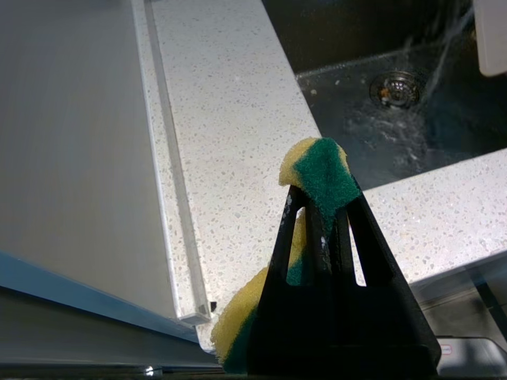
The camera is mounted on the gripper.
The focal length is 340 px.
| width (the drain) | 9.7 cm |
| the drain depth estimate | 69.2 cm |
